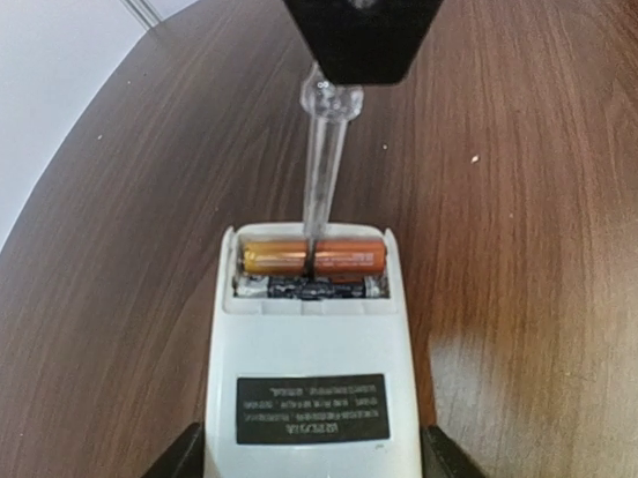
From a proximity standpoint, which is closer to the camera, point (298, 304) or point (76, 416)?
point (298, 304)

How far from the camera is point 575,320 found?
10.0 centimetres

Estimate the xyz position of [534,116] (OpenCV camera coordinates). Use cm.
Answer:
(9.2, -5.3, 14.4)

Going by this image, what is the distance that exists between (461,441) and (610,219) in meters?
0.089

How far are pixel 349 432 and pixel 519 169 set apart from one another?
0.371 feet

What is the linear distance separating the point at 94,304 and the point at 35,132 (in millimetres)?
414

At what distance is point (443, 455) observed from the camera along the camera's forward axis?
0.075m

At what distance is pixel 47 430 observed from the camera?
0.179 metres

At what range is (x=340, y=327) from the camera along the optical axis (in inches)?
3.97

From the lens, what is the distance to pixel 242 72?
0.286 metres

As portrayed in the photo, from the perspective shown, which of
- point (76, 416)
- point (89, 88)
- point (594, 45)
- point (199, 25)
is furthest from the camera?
point (89, 88)

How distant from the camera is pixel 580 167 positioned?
123 millimetres

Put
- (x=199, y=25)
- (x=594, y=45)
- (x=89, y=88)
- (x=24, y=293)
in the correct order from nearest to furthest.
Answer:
(x=594, y=45) → (x=24, y=293) → (x=199, y=25) → (x=89, y=88)

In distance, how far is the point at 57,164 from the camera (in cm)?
43.3

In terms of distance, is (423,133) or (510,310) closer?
(510,310)

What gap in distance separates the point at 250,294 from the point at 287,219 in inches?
2.82

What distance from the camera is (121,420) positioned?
0.517 feet

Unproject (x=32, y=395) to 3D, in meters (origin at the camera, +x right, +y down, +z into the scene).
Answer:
(-0.198, 0.108, 0.204)

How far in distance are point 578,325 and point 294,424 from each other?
3.46 inches

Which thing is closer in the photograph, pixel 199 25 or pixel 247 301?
pixel 247 301

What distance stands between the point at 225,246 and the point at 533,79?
15.6cm

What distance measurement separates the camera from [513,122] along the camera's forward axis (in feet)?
0.483

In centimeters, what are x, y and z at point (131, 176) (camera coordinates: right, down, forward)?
(-14.9, -5.1, 28.3)
